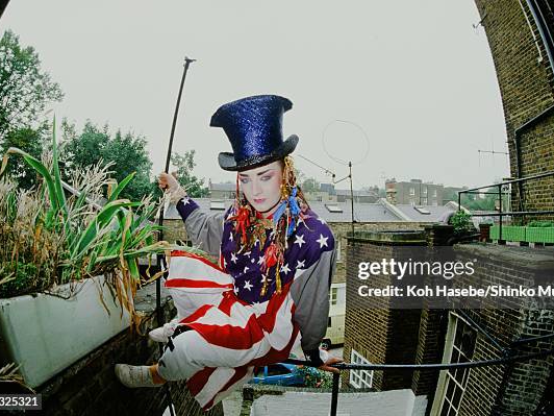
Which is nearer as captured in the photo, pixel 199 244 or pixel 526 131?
pixel 199 244

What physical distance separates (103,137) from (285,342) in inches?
69.5

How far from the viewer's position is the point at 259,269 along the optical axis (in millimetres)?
1537

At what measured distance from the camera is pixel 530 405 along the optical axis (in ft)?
10.7

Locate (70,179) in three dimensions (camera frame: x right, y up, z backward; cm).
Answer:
(-87, 12, -144)

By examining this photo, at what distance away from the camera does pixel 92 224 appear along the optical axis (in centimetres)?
115

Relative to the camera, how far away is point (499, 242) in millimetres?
5215

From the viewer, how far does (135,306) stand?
5.62 ft

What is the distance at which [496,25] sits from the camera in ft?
21.4

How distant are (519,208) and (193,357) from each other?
694 centimetres

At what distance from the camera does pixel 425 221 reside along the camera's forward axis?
1833 cm

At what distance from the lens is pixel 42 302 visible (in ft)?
3.18

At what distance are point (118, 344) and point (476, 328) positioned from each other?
4.00m

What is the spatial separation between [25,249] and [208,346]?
2.35 ft

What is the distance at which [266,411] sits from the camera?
508 cm

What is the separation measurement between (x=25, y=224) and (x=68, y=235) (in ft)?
0.47

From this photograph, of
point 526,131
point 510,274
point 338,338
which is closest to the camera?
point 510,274

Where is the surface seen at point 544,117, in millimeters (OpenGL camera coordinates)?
(4628, 1570, -5642)

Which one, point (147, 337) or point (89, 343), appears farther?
point (147, 337)

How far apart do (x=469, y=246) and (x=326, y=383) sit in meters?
6.01

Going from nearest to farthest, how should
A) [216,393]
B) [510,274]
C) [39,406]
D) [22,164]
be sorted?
[39,406]
[216,393]
[22,164]
[510,274]

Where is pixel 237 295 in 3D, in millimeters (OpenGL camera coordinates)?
(-178, -401, -1542)

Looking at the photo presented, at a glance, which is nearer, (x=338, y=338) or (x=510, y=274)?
(x=510, y=274)
